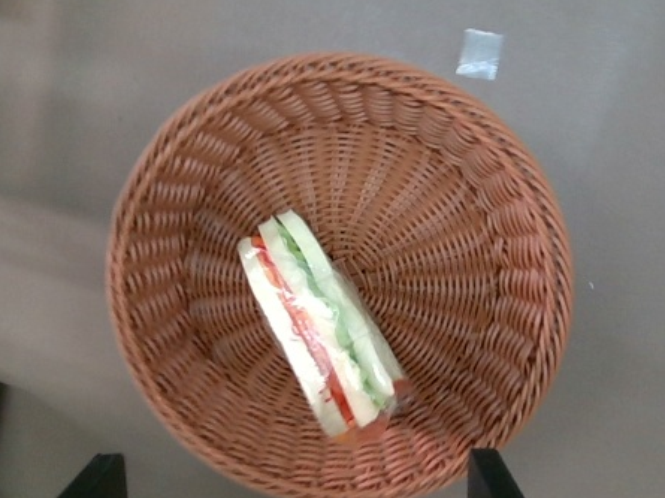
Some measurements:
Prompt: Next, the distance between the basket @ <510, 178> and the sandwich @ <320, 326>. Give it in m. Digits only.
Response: 0.143

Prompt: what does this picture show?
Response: it shows a wrapped sandwich lying in a round woven basket on a grey surface, seen from above.

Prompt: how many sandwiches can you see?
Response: there's one sandwich.

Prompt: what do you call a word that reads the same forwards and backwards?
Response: it's called a palindrome.

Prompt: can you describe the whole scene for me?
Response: a round reddish-brown wicker basket sits on a plain grey surface, with a sandwich in clear wrapping inside it. a small shiny, pale patch is on the surface near the top right of the basket. two dark gripper tips poke in at the bottom edge.

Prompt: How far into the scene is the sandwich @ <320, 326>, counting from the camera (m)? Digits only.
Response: 0.331

